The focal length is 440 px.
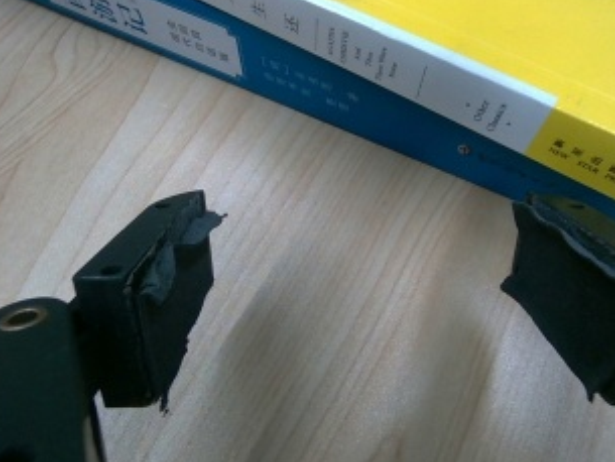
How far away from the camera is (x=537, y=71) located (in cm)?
8.8

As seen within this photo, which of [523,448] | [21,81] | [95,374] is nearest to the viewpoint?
[95,374]

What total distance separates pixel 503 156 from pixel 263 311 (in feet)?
0.25

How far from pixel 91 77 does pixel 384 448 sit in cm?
14.8

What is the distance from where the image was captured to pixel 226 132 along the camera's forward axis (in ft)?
0.47

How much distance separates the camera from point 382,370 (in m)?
0.11

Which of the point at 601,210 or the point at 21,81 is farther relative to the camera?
the point at 21,81

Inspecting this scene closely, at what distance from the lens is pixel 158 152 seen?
5.47 inches

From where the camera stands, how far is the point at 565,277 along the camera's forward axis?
78mm

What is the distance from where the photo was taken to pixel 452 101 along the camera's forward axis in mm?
95

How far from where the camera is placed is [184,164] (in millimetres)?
137

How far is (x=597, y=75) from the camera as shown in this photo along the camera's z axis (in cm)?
8.7

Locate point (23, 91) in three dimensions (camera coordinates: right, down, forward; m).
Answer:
(-0.096, -0.047, 0.152)

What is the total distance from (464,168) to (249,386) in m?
0.09

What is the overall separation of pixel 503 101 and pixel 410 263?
1.94 inches

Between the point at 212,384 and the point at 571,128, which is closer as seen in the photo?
the point at 571,128

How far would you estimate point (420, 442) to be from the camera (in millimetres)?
101

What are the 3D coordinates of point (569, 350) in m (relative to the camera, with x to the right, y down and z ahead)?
(0.049, 0.022, 0.079)

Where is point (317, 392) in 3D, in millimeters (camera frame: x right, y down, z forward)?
(3, 39, 107)

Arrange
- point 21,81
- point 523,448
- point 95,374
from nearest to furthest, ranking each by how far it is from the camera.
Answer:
point 95,374 < point 523,448 < point 21,81

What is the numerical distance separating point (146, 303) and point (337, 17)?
72 mm

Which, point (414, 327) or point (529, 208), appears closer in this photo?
point (529, 208)

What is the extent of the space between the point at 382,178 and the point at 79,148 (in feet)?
0.31
